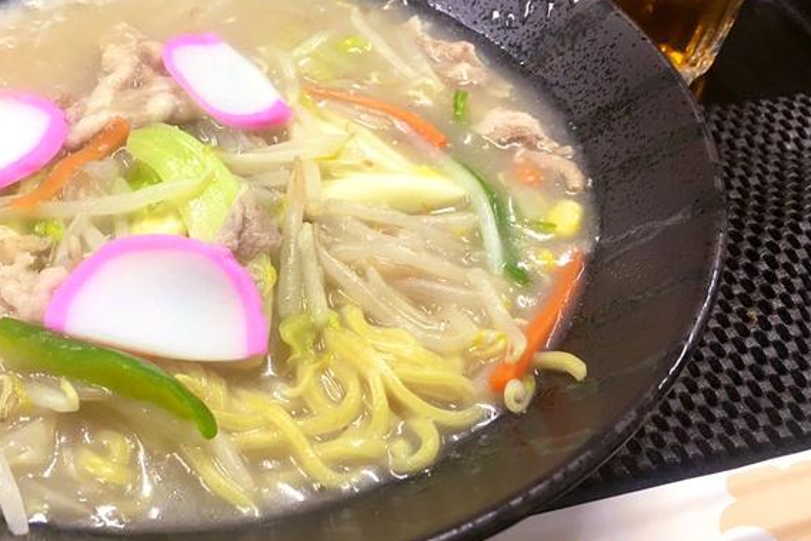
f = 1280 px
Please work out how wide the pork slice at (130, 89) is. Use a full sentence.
To fit around the pork slice at (130, 89), the fingers should spread 2.3 centimeters.

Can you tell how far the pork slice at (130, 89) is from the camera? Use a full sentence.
Looking through the camera, the pork slice at (130, 89) is about 33.7 centimeters away.

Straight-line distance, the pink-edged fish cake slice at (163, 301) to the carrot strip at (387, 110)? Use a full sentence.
Taking depth into account, the pink-edged fish cake slice at (163, 301) and the carrot strip at (387, 110) are 10.1 centimeters apart.

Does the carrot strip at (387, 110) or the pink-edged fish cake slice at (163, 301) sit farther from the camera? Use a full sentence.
Between the carrot strip at (387, 110) and the pink-edged fish cake slice at (163, 301), the greater distance from the camera belongs to the carrot strip.

